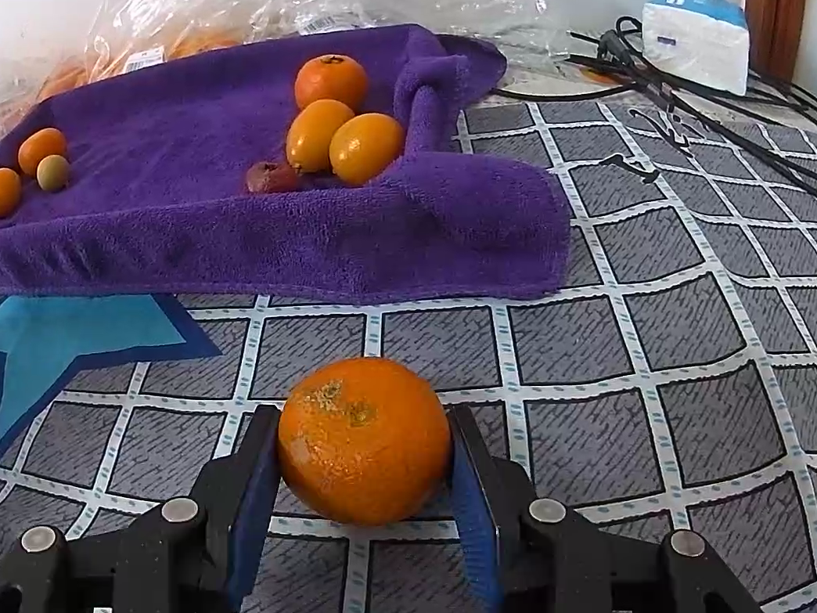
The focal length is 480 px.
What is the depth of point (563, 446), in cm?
12.1
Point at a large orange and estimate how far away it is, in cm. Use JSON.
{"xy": [364, 429], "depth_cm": 9.8}
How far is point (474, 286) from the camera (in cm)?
16.2
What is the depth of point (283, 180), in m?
0.200
